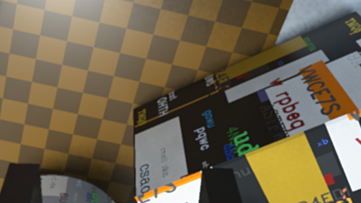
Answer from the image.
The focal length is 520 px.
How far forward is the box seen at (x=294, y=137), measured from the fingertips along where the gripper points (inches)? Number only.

1.9

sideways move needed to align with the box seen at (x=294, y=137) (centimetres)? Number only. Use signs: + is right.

5.3

